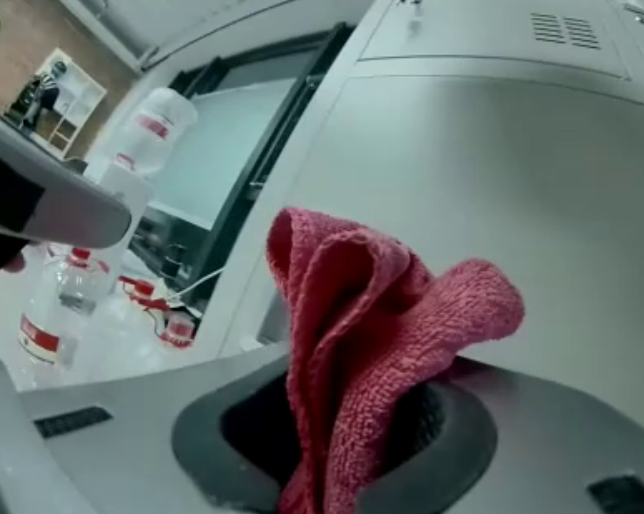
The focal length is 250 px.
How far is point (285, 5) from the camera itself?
4.868 ft

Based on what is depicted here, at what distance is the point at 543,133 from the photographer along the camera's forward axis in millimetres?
113

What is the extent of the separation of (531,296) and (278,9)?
2629mm

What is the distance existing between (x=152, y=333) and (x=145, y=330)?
0.03 meters

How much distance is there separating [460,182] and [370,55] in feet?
0.58

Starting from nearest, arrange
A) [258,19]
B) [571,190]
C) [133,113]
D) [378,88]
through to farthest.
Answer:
1. [571,190]
2. [378,88]
3. [133,113]
4. [258,19]

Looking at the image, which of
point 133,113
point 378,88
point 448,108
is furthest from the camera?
point 133,113

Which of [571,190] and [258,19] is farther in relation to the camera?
[258,19]

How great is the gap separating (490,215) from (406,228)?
0.05 meters

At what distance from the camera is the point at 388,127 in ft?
0.55

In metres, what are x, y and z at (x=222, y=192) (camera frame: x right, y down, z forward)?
(-0.643, -0.399, 1.512)

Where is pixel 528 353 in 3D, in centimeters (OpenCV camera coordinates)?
(9.7, 5.1, 9.7)

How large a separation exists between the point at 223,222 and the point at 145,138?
1.879ft

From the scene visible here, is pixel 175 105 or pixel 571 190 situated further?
pixel 175 105

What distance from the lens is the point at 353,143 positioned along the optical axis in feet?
0.58

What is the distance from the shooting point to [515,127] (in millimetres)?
123

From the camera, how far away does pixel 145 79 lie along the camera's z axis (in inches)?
103.79

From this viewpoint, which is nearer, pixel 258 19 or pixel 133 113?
pixel 133 113

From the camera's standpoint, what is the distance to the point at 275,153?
4.354 ft

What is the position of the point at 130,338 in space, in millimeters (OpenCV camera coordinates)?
(-503, 229, 581)

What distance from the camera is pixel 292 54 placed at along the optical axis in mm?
1876

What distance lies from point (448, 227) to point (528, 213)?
47 millimetres

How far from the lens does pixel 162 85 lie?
9.138 ft
